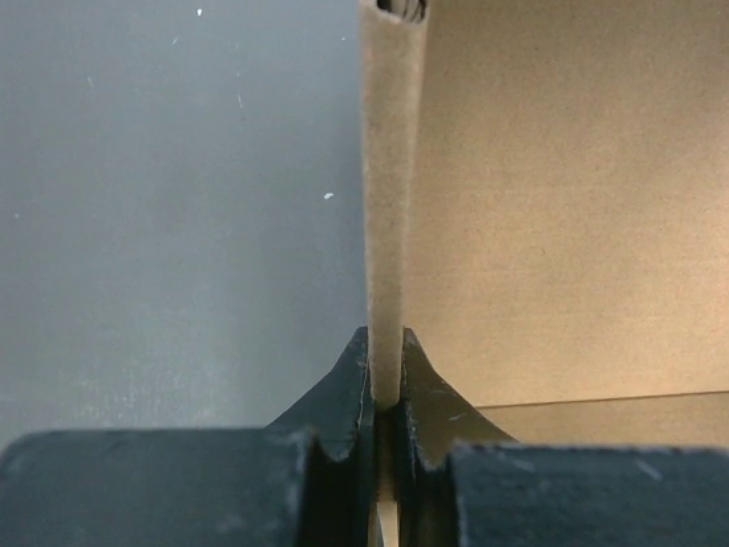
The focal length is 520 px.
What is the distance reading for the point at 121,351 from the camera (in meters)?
0.213

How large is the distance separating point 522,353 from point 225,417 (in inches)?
4.72

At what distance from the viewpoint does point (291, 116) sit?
237 millimetres

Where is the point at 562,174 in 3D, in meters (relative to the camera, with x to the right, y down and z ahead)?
(0.051, -0.026, 0.132)

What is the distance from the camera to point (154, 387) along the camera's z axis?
0.212 m

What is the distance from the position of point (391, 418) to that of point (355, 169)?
0.514 ft

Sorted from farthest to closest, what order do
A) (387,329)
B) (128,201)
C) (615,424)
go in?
(128,201) > (615,424) > (387,329)

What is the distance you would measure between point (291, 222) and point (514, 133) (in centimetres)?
12.4

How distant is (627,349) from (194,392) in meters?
0.167

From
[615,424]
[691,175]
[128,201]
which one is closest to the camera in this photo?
[691,175]

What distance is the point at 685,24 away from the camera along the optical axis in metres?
0.110

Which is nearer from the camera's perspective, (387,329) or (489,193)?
(387,329)

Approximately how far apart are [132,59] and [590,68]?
203 millimetres

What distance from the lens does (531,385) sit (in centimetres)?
19.4

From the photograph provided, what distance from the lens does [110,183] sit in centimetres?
22.5

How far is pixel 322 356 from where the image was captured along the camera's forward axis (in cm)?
21.9

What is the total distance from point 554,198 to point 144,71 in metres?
0.192

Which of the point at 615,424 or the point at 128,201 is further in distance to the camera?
the point at 128,201

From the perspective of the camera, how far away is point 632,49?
0.371 ft

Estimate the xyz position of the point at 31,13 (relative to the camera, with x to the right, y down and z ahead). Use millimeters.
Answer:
(-149, -116, 235)

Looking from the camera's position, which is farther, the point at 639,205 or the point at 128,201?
the point at 128,201

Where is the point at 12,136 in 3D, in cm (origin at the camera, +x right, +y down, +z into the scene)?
(-15.0, -5.9, 22.5)

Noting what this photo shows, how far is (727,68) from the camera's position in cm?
11.6
